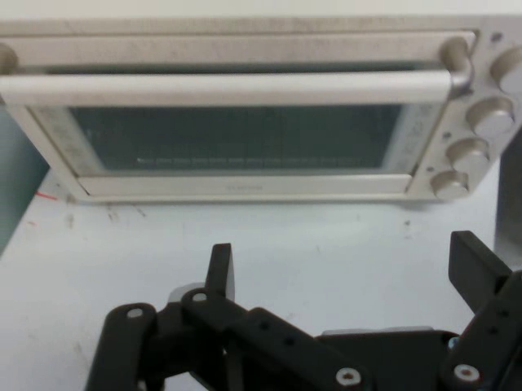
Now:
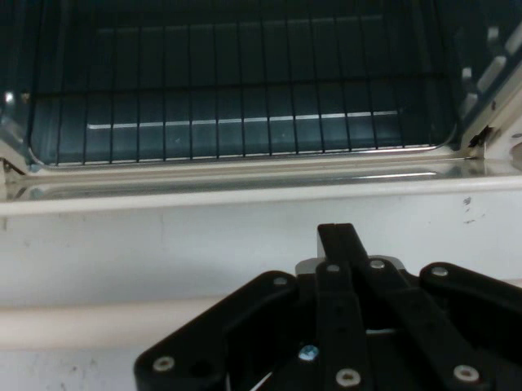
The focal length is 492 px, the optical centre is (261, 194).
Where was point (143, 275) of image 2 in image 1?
[171, 268]
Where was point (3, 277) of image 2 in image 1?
[71, 264]
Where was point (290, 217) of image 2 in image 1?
[279, 233]
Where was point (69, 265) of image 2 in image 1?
[119, 258]
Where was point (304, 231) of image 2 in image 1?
[288, 243]
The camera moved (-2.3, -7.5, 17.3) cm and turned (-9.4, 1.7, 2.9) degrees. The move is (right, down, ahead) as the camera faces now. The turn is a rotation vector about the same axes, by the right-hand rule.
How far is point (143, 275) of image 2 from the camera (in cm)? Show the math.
Same point in image 1: (171, 268)
Lens distortion: small
Corrected for the turn = (171, 268) rotated by (9.4, -1.7, -2.9) degrees = (159, 192)
Shift in y = 192 − 275 = -83 px
Pixels from centre = 192 − 194 = -2 px
Depth = (focal length × move down − pixels from centre × move ahead) / shift = (492 × (-7.5) − (-2) × 17.3) / (-83) = (-3690 − (-34.6)) / (-83) = -3655.4 / (-83) = 44.0 cm
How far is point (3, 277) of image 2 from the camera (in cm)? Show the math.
Same point in image 1: (71, 264)
Lens distortion: small
Corrected for the turn = (71, 264) rotated by (9.4, -1.7, -2.9) degrees = (58, 193)
Shift in y = 193 − 277 = -84 px
Pixels from centre = 193 − 194 = -1 px
Depth = (focal length × move down − pixels from centre × move ahead) / shift = (492 × (-7.5) − (-1) × 17.3) / (-84) = (-3690 − (-17.3)) / (-84) = -3672.7 / (-84) = 43.7 cm
